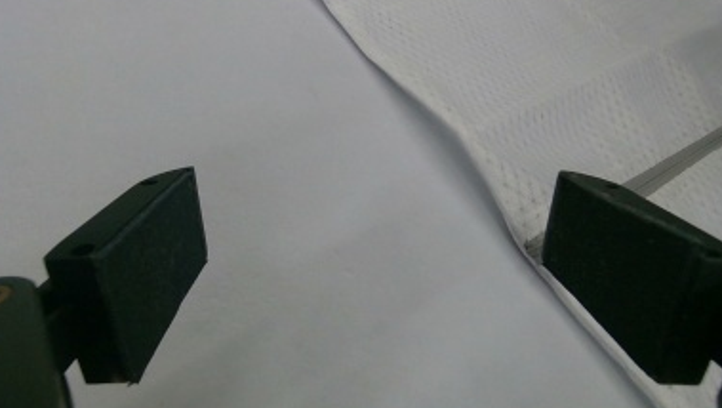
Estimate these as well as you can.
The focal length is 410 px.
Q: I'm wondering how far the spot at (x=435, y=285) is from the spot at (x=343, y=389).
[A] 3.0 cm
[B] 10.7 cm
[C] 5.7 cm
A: C
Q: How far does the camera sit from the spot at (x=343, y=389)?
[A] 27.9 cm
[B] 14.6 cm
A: B
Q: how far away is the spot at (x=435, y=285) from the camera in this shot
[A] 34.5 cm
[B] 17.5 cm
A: B
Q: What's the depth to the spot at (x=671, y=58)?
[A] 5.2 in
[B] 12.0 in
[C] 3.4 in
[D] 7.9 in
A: B
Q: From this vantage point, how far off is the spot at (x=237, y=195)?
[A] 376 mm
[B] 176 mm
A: B
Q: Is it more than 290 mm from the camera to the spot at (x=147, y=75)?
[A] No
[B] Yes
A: A
